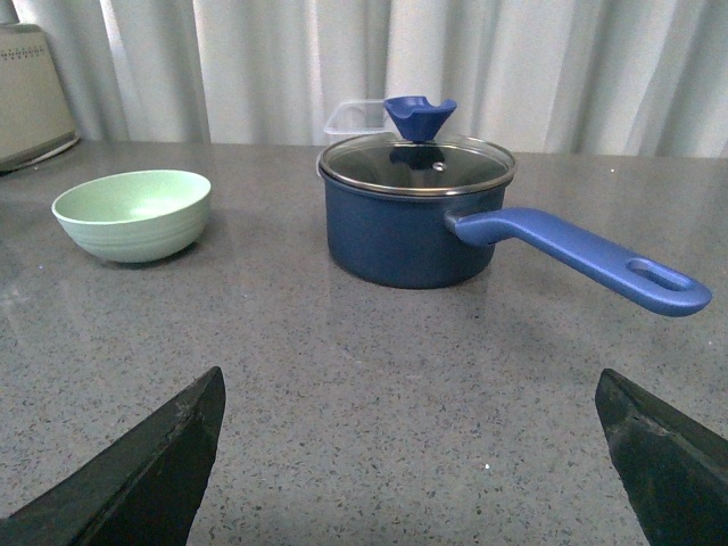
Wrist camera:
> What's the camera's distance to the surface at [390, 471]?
23.5 cm
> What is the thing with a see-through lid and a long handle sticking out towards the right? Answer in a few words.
A cooking pot
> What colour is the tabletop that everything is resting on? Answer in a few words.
Speckled grey
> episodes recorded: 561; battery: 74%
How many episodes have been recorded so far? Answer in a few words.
561 episodes
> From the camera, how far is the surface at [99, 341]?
32.6 cm
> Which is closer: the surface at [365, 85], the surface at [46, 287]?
The surface at [46, 287]
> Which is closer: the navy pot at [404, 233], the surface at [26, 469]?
The surface at [26, 469]
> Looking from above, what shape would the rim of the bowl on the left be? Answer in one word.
Round
